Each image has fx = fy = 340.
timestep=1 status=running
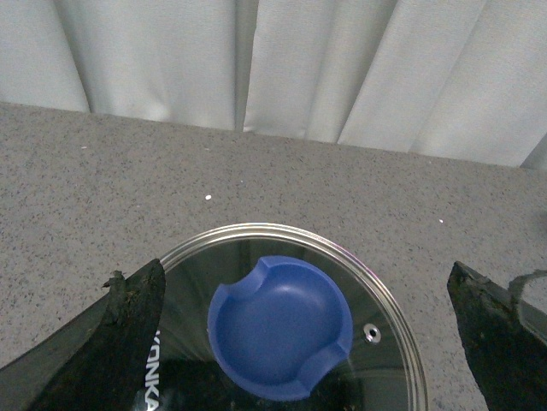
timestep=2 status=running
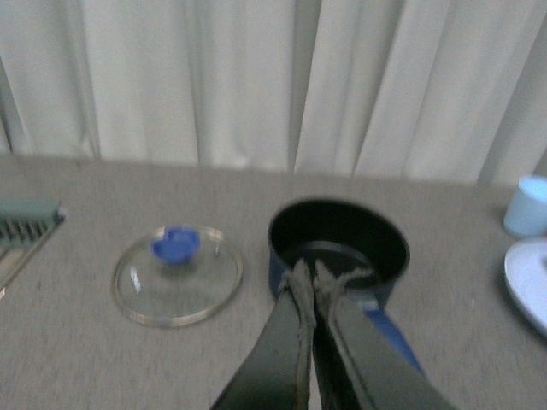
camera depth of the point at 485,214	62.5 cm
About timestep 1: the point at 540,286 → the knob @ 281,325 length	32.8 cm
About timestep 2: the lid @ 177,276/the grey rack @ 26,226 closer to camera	the lid
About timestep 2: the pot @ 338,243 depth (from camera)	50.5 cm
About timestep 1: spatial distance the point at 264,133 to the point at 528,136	33.6 cm
